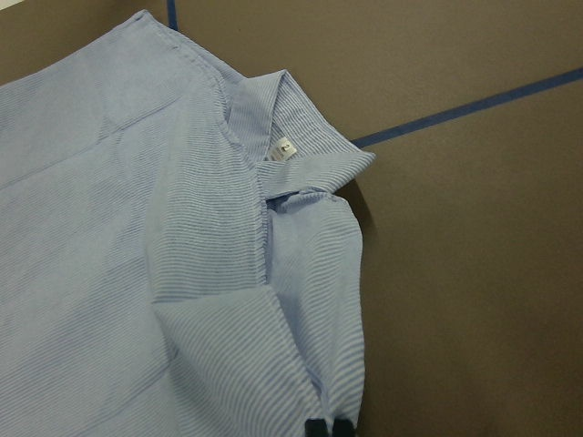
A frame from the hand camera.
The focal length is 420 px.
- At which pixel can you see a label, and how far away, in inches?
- (285, 151), 14 inches
